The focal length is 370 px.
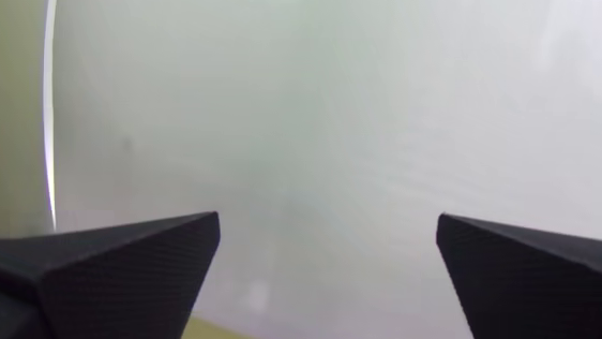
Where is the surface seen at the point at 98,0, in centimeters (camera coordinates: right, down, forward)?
(-34.2, -26.6, 49.7)

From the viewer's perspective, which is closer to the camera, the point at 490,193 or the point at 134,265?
the point at 134,265

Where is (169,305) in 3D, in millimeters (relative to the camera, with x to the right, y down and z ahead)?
(-32, 33, 81)

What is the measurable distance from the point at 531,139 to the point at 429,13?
22.2 centimetres

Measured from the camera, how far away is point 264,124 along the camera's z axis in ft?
1.66

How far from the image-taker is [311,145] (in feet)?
1.64

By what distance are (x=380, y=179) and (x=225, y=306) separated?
38.3 cm

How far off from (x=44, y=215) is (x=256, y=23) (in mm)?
689

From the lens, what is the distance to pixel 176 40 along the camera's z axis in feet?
1.60

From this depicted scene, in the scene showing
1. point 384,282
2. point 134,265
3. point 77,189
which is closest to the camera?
point 134,265

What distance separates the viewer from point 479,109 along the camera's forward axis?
433mm

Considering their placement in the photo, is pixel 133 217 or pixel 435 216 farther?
pixel 133 217

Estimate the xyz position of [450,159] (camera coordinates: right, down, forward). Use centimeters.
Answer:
(19.9, -1.1, 46.5)

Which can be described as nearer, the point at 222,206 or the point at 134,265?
the point at 134,265

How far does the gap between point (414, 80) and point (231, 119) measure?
0.833ft

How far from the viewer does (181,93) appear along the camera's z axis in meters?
0.52

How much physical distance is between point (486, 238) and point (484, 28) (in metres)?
0.41

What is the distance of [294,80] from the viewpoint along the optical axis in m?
0.47

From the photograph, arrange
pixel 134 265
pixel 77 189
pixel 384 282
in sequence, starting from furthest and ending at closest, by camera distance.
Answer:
pixel 77 189 → pixel 384 282 → pixel 134 265

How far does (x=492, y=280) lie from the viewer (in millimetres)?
77

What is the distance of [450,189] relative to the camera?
48.0cm

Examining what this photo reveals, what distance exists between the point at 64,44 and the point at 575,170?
2.841 ft

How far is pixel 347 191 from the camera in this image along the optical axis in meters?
0.51
